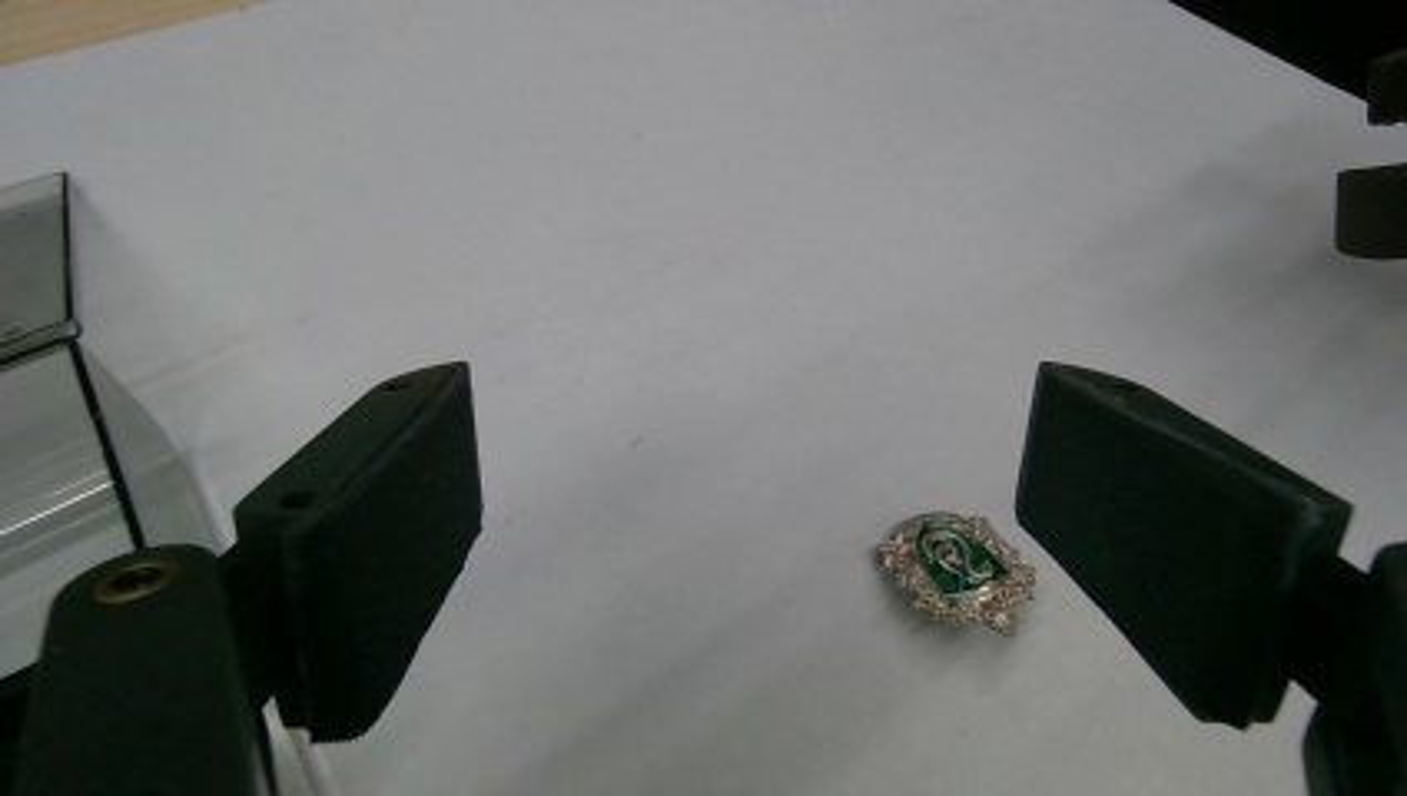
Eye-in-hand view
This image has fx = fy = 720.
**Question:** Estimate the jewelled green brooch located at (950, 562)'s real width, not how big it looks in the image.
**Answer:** 38 millimeters

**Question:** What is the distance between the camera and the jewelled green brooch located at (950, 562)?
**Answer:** 180 millimeters

